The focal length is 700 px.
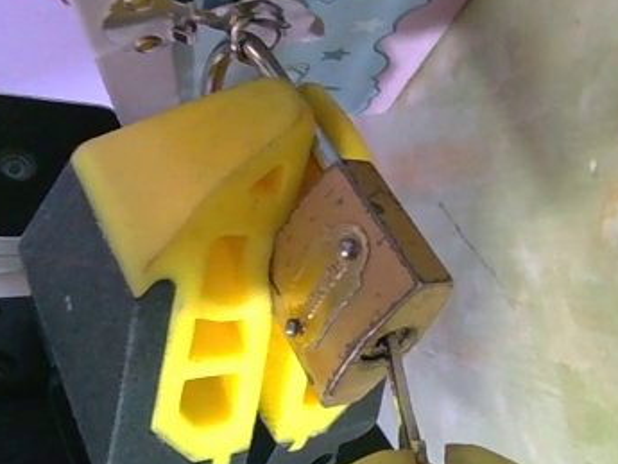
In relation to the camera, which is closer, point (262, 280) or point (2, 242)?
point (262, 280)

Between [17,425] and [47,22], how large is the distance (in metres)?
0.716

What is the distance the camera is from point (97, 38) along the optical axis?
0.434 feet

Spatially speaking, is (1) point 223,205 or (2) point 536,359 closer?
(1) point 223,205

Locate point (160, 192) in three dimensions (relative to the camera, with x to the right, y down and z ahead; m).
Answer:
(-0.022, -0.006, 0.110)

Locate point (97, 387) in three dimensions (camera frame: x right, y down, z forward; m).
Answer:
(-0.033, 0.025, 0.117)

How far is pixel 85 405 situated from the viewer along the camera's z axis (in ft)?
0.396

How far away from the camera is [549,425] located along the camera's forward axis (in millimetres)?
135

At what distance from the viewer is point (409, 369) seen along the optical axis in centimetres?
23.3

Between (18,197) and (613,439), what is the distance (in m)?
0.148

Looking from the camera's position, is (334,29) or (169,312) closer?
(169,312)

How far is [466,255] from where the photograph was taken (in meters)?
0.166

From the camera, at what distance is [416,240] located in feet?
0.334

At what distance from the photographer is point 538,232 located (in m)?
0.128

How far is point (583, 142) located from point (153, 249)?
0.224ft

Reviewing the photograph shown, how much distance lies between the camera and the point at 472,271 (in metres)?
0.163

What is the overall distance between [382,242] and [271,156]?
2.3cm
